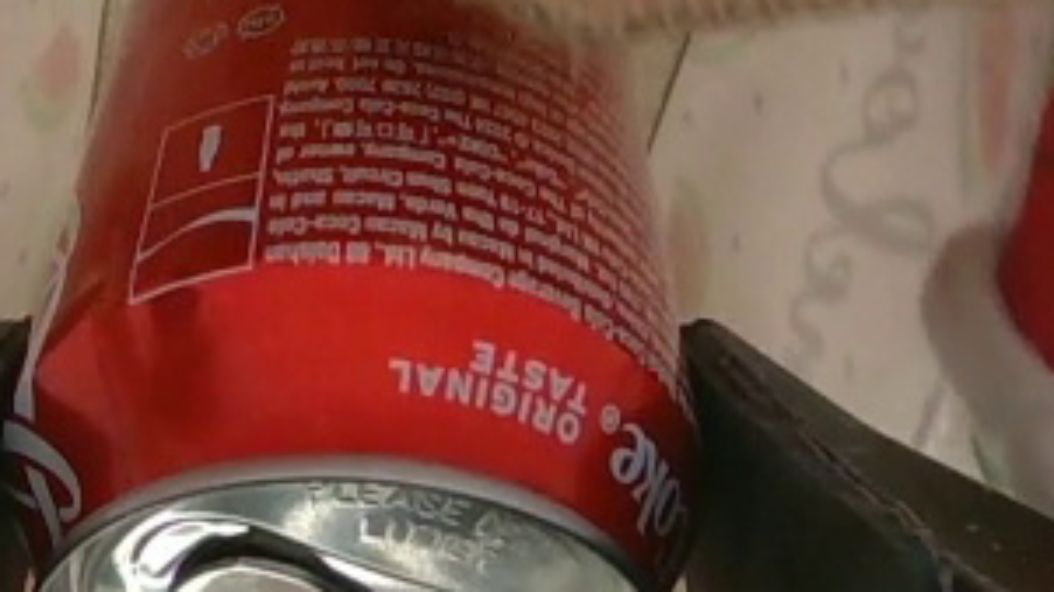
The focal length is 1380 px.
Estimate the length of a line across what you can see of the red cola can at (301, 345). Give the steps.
Actual size: about 5.8 cm
Opposite edges: (57, 273), (692, 462)
Size in pixels = sqrt((692 - 57)^2 + (462 - 273)^2) = 663 px
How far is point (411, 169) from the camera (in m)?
0.117
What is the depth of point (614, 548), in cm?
8.5
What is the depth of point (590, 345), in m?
0.111
